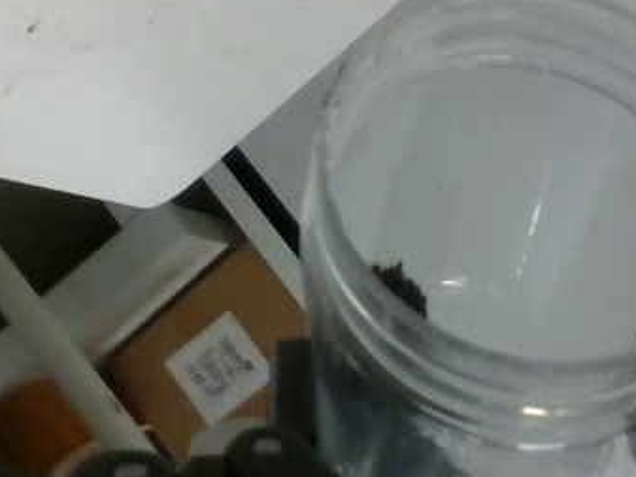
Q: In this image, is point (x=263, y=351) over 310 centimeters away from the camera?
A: no
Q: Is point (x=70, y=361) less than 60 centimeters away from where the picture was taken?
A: no
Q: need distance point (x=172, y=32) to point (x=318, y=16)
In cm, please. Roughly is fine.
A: ~13 centimeters
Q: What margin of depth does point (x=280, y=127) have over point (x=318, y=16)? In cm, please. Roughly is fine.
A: ~41 centimeters
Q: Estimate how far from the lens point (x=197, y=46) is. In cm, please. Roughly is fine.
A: ~63 centimeters
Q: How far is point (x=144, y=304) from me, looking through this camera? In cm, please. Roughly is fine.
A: ~129 centimeters
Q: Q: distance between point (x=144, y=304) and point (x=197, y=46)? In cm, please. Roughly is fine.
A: ~69 centimeters
